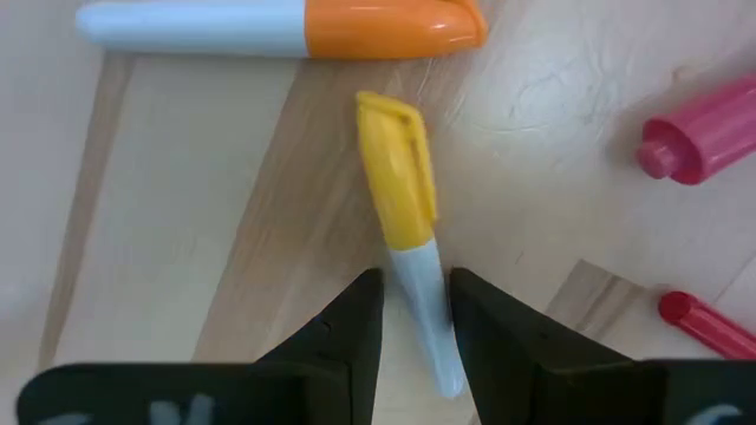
Question: A curtain is raised over the photo from its bottom edge. Which of the yellow-capped marker located at column 402, row 177 or the orange-capped marker located at column 284, row 27 gets covered first?
Answer: the yellow-capped marker

Question: Between the yellow-capped marker located at column 402, row 177 and the orange-capped marker located at column 284, row 27, which would max() with key set to pixel x return, the yellow-capped marker located at column 402, row 177 or the orange-capped marker located at column 284, row 27?
Answer: the yellow-capped marker

Question: In the image, which direction should the yellow-capped marker located at column 402, row 177 be nudged to increase its distance from the orange-capped marker located at column 284, row 27, right or left?
Answer: right

